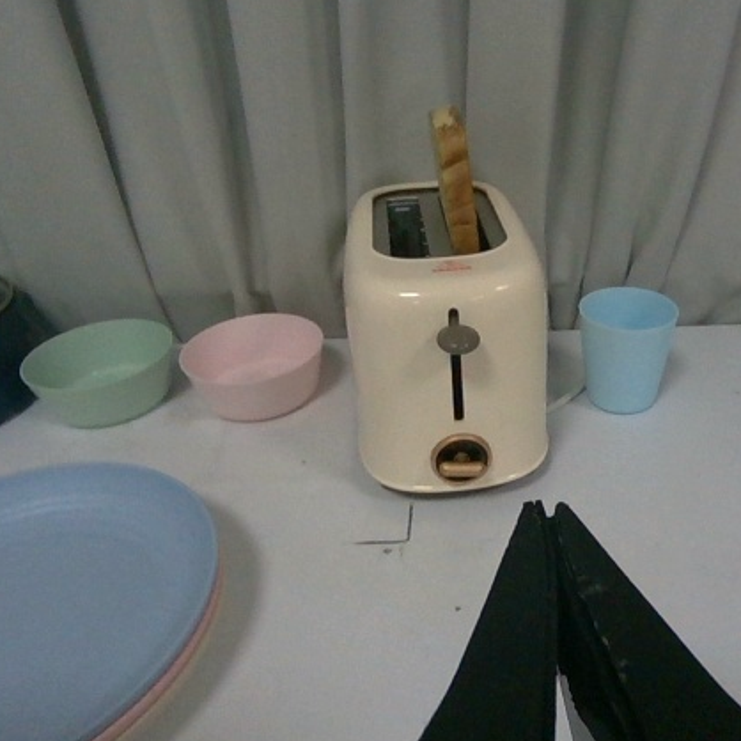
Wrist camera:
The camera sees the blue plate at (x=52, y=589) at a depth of 412 millimetres.
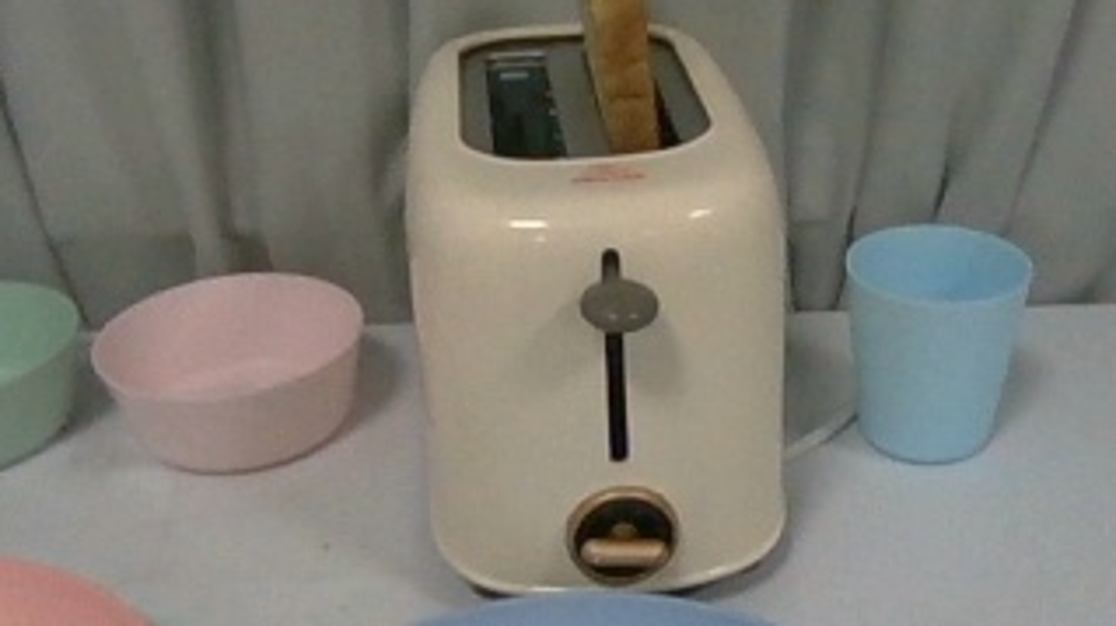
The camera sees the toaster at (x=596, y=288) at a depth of 433 millimetres.
